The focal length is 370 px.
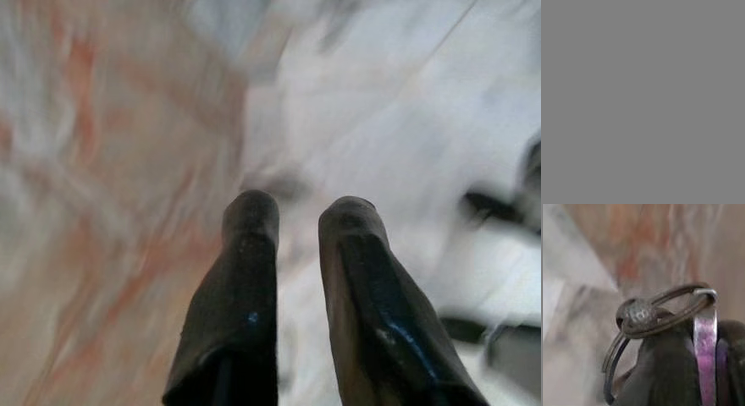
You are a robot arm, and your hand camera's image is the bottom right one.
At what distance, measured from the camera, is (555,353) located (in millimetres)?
812

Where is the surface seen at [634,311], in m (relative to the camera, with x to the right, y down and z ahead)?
(-0.002, 0.001, 0.088)

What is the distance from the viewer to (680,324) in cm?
8.6

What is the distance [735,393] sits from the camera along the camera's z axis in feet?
0.214

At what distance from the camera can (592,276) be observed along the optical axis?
0.913 meters

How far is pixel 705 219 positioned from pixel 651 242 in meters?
0.114

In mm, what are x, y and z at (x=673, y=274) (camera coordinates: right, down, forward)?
(43, -45, 536)

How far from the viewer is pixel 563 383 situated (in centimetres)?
79.4

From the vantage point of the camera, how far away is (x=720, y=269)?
46.4 cm

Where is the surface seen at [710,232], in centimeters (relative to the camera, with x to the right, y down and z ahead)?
(8.4, -9.1, 45.3)

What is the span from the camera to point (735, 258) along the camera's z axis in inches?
17.33

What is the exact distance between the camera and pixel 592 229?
644 mm

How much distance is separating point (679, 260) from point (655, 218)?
0.068 meters

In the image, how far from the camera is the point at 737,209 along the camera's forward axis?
411 mm
